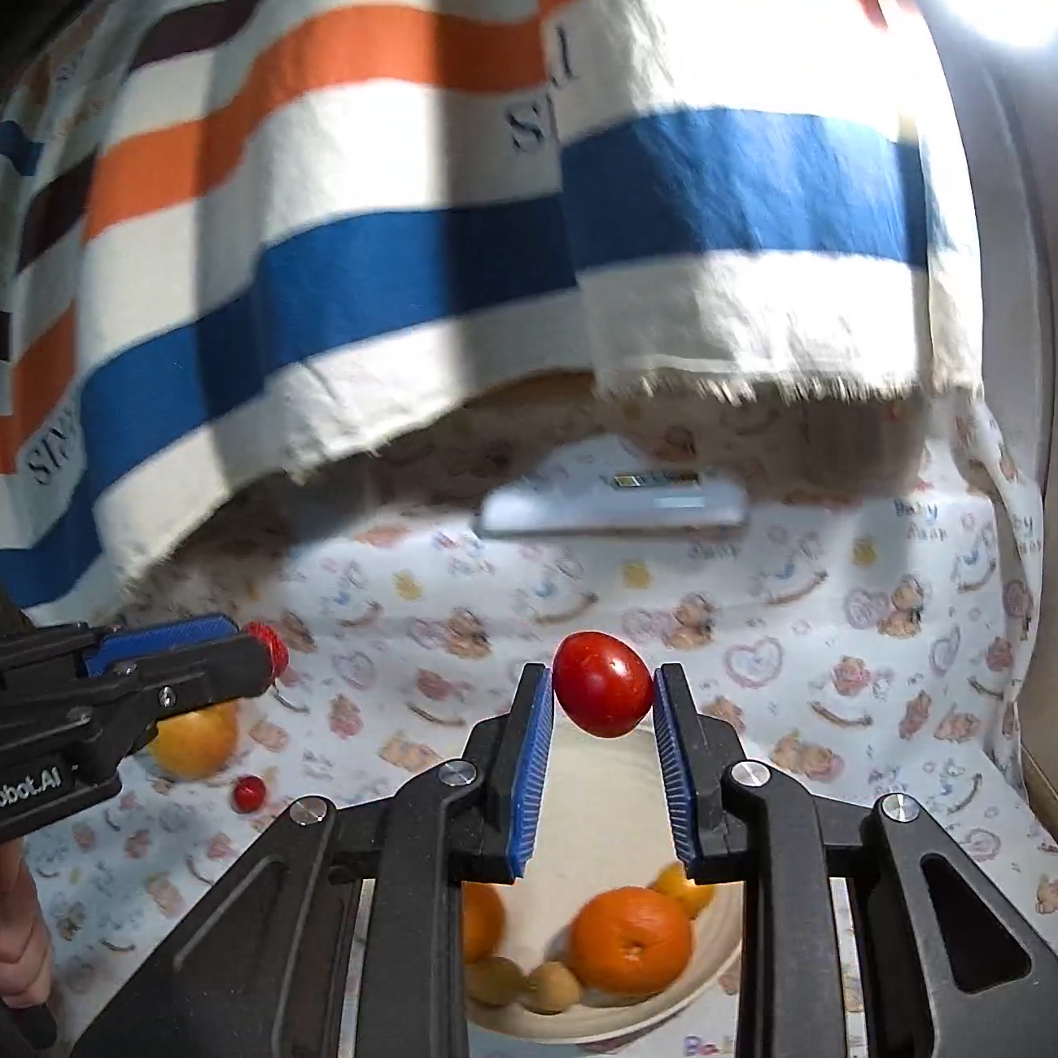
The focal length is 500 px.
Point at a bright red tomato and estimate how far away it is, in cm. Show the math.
Pixel: (603, 684)
Edge pixels: (560, 643), (640, 723)
Size in the image = √((640 - 560)² + (723 - 643)²) = 113 px
True size ≈ 2.8 cm
Distance = focal length · true size / size in the image = 500 · 2.8 / 113 = 12.4 cm
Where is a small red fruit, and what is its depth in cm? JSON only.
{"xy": [248, 792], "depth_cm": 23.8}
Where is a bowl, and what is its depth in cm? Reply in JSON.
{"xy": [716, 969], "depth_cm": 13.7}
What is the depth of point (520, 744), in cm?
8.8
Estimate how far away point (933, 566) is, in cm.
24.9
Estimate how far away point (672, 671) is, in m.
0.117
